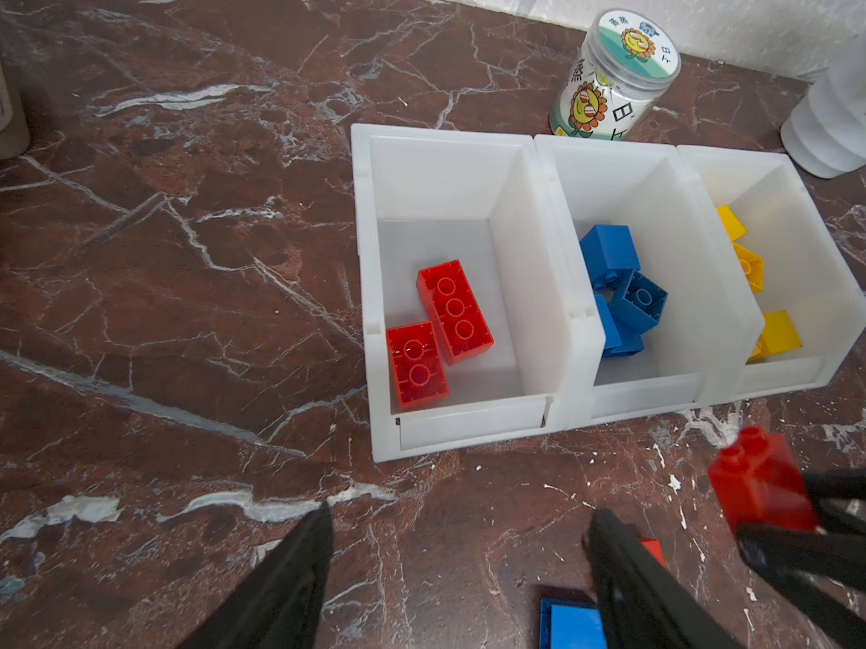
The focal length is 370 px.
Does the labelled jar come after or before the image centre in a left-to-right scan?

after

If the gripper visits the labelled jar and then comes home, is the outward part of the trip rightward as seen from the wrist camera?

yes

